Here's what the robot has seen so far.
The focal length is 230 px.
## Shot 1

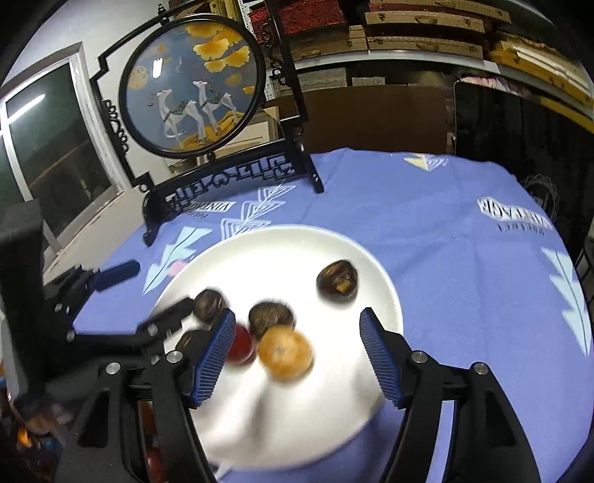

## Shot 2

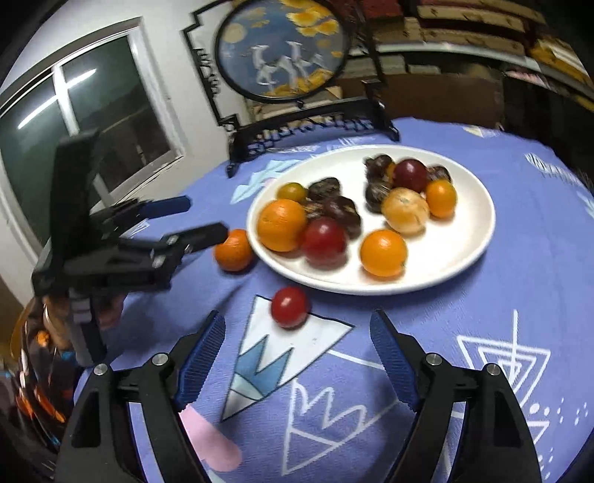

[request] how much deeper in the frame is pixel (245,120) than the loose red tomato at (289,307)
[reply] Pixel (245,120) sits 125.1 centimeters further back.
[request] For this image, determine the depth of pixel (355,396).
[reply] That's 11.5 centimeters.
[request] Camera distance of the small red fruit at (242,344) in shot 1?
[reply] 17.7 centimeters, roughly.
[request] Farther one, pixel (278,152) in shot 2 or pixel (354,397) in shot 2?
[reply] pixel (278,152) in shot 2
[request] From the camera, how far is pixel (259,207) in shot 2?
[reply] The depth is 25.2 centimeters.
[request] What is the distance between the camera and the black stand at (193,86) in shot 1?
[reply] About 30.3 centimeters from the camera.
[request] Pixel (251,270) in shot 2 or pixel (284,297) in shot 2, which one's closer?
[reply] Pixel (284,297) in shot 2, by the look of it.
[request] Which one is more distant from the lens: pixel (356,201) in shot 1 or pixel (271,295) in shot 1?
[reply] pixel (356,201) in shot 1
